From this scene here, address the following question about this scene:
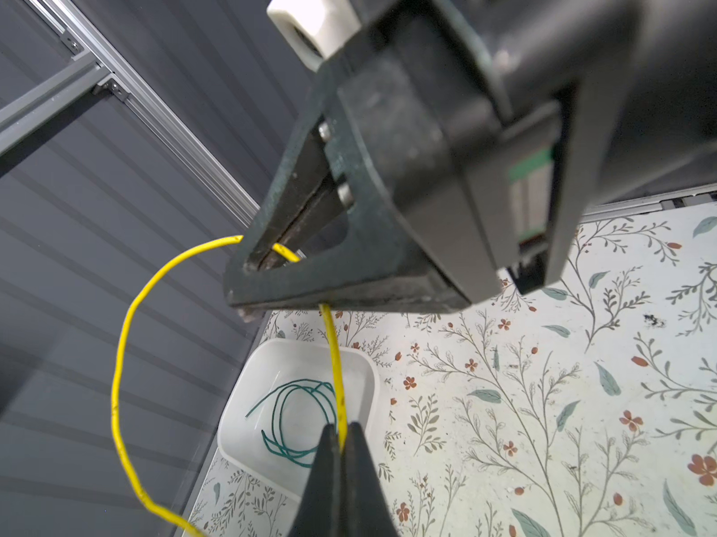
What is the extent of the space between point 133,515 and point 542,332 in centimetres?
60.1

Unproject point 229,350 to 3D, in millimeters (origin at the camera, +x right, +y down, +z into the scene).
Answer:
(-255, 150, 580)

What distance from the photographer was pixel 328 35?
4.49 inches

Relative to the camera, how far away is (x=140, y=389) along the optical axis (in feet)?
1.45

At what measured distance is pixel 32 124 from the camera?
0.35 meters

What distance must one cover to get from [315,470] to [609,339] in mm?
365

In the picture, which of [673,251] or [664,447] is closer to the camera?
[664,447]

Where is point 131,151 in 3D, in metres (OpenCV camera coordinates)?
(-0.366, -0.175, 0.463)

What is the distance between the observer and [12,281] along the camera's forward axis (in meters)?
0.34

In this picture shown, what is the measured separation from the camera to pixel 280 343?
468mm

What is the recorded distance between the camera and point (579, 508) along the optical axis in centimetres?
26.6

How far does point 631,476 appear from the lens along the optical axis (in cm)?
26.3

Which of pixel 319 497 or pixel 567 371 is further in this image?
pixel 567 371

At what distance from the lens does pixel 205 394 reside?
0.53 m

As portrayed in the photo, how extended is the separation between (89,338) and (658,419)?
0.64 m

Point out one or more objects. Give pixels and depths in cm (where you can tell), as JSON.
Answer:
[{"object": "dark green cable", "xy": [279, 409]}, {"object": "yellow cable", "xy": [117, 372]}, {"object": "white bin", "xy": [243, 441], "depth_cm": 42.5}]

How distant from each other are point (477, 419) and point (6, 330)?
550 millimetres

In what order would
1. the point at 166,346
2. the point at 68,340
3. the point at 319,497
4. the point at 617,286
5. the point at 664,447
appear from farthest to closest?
1. the point at 166,346
2. the point at 68,340
3. the point at 617,286
4. the point at 664,447
5. the point at 319,497
